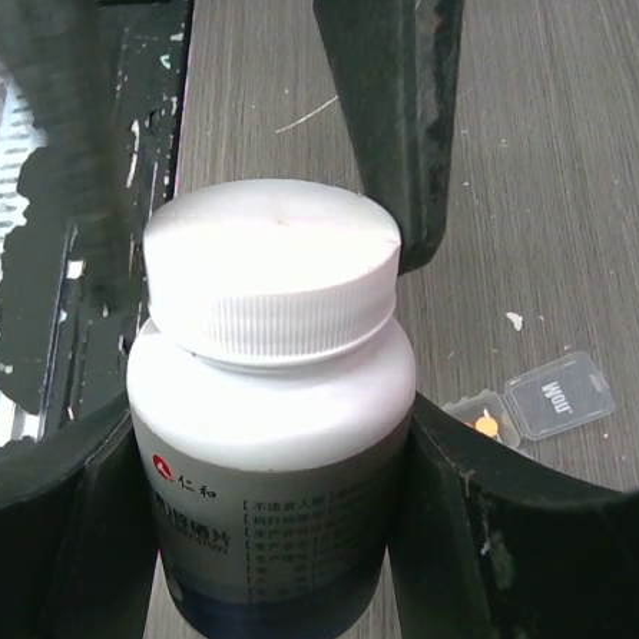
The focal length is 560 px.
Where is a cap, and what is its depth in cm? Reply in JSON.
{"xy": [271, 271], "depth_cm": 8.0}
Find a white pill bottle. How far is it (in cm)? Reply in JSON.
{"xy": [271, 373], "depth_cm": 8.4}
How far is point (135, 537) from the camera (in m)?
0.109
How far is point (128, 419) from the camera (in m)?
0.107
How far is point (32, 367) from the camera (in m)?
0.322
